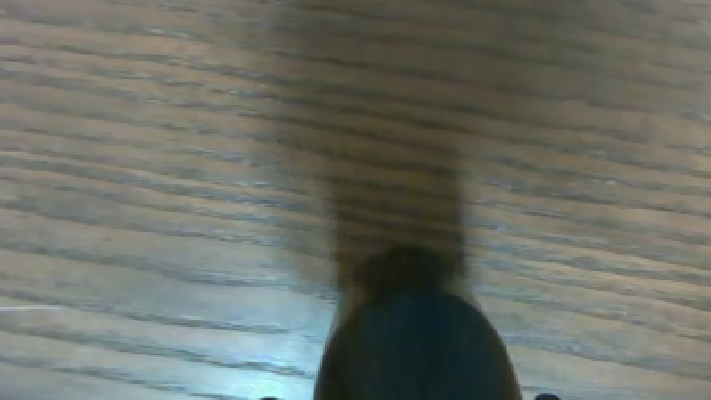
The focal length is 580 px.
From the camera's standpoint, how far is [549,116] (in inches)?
5.69

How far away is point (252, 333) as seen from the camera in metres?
0.152

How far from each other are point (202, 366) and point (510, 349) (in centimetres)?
8.1

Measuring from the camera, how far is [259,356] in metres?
0.152

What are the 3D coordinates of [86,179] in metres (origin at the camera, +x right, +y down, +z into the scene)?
(-0.067, -0.005, 0.150)

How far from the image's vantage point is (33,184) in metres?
0.151

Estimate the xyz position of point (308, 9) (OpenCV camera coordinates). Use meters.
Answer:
(-0.011, -0.047, 0.145)

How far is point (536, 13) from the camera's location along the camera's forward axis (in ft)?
0.468

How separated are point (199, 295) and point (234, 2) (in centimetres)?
7.4

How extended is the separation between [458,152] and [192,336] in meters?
0.083

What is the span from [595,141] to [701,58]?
0.034 metres

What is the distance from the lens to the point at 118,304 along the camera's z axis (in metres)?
0.152

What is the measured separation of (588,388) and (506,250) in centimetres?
4.4

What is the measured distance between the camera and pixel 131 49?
5.80 inches

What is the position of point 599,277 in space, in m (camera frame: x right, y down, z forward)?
(0.064, 0.020, 0.147)

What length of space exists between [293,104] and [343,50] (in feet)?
0.059

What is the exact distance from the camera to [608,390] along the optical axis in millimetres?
150

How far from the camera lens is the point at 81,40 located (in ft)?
0.484
